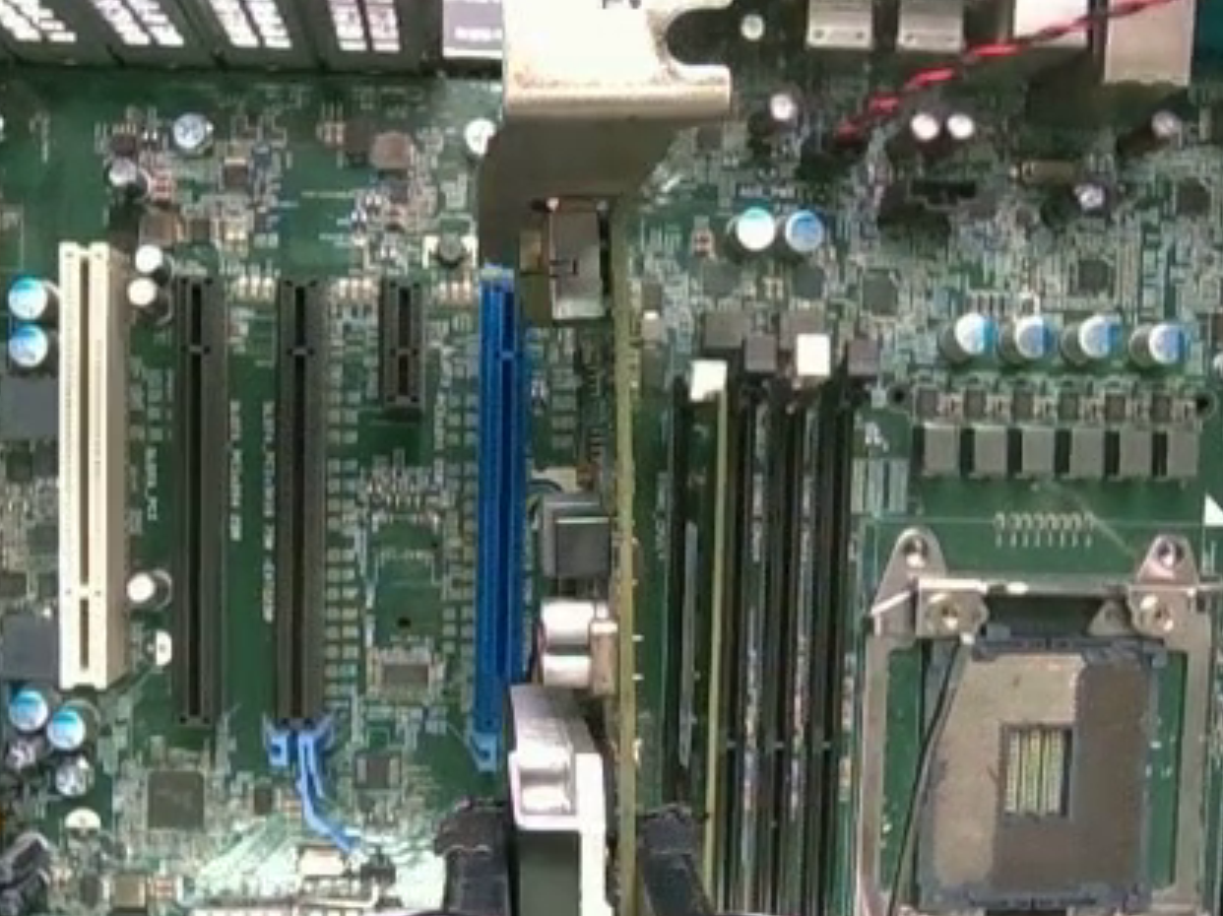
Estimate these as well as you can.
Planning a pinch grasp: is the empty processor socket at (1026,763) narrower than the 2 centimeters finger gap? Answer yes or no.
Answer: No
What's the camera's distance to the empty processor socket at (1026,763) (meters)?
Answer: 0.247 meters
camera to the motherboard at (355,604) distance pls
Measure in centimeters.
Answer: 24.0 centimeters
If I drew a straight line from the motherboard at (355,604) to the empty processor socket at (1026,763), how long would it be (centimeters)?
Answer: 14.6 centimeters
